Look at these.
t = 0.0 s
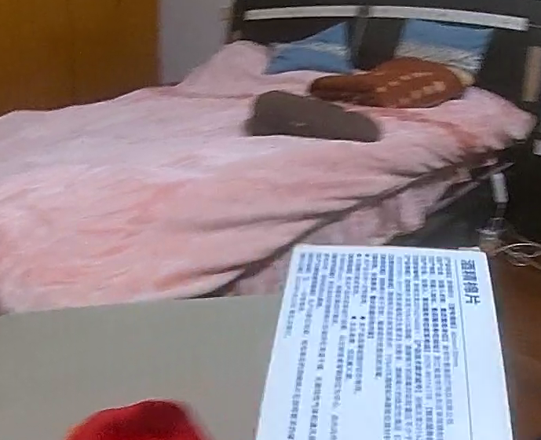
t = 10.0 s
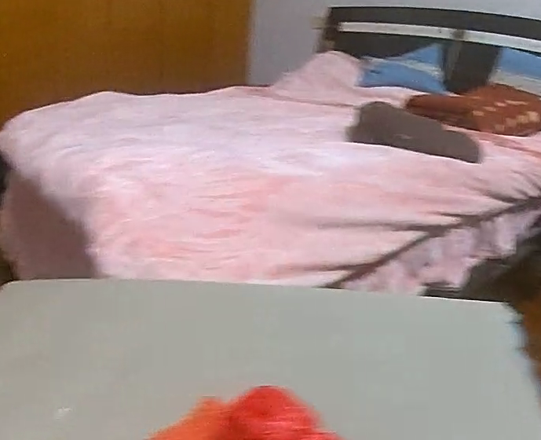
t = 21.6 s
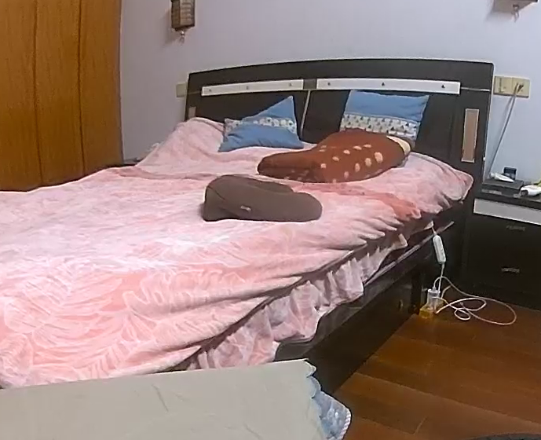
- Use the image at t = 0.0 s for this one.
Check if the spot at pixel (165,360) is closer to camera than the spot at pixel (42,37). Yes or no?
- yes
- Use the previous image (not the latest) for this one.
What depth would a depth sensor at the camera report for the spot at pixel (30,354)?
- I'd estimate 0.40 metres.
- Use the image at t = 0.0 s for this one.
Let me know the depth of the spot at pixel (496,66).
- 1.88 metres.
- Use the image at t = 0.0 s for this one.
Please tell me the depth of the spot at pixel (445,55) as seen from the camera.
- 1.90 metres, roughly.
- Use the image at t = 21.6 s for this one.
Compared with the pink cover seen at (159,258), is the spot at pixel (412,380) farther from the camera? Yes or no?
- yes
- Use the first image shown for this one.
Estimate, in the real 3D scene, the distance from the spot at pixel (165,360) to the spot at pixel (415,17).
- Just about 2.17 metres.
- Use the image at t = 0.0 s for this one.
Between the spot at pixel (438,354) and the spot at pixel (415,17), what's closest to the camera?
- the spot at pixel (438,354)
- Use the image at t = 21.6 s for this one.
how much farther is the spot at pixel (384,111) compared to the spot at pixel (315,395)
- About 1.66 metres further away.
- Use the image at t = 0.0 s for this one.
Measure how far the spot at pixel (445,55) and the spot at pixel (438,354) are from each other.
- It comes to 2.07 metres.
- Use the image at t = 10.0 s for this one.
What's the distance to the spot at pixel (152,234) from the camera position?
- It's 0.65 metres away.
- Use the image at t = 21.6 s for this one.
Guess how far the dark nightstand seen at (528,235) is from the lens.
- Its depth is about 1.72 metres.
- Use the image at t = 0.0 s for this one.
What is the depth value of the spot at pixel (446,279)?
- Somewhere near 0.11 metres.
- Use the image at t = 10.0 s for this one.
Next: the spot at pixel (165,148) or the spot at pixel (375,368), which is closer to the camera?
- The spot at pixel (375,368) is closest.
